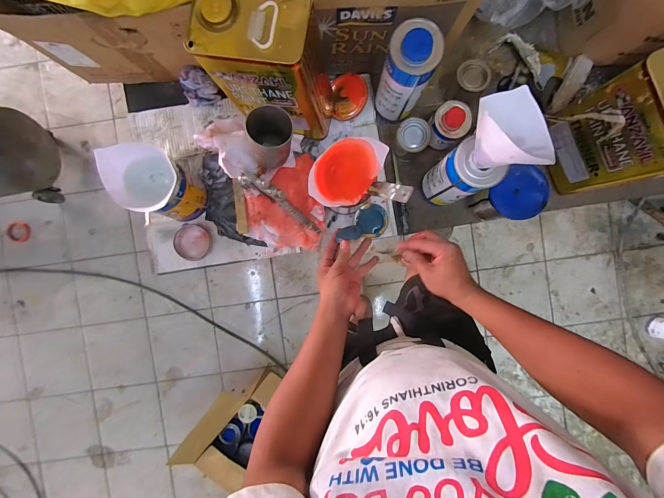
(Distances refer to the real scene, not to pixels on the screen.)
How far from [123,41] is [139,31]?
4.4 centimetres

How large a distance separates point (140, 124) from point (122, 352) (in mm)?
1163

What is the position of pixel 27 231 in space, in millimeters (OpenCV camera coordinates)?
(-1334, -79, 1324)

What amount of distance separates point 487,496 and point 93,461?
6.002ft

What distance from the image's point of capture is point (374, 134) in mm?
656

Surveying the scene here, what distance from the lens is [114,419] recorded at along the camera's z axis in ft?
4.452

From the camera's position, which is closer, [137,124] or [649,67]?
[649,67]

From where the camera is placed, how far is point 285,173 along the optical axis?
637mm

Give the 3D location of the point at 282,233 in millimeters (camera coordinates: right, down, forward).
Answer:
(-106, -32, 647)

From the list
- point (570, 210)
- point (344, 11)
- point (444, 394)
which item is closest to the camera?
point (444, 394)

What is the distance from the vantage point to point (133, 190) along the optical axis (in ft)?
1.738

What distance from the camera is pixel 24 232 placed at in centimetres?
131.7

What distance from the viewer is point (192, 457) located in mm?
1077

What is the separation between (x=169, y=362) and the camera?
135.6 cm

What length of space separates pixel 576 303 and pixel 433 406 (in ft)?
4.615

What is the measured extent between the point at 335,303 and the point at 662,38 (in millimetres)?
727

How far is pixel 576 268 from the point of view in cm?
133.8

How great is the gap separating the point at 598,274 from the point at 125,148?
1.767 metres

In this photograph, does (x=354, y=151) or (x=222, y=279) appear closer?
(x=354, y=151)

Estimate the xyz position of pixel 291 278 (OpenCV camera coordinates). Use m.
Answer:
(-0.181, 0.134, 1.351)

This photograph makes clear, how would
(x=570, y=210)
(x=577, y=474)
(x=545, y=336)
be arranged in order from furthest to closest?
(x=570, y=210) → (x=545, y=336) → (x=577, y=474)

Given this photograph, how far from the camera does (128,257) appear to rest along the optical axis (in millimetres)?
1351

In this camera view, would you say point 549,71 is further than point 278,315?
No
